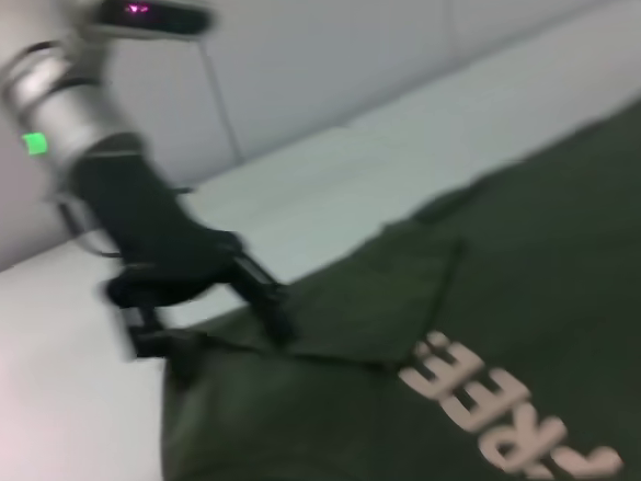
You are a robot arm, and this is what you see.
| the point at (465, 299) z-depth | 22 in |
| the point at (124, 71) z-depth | 34 in |
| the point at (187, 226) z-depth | 16 in |
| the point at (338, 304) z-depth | 23 in |
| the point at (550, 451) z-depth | 16 in |
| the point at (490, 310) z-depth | 21 in |
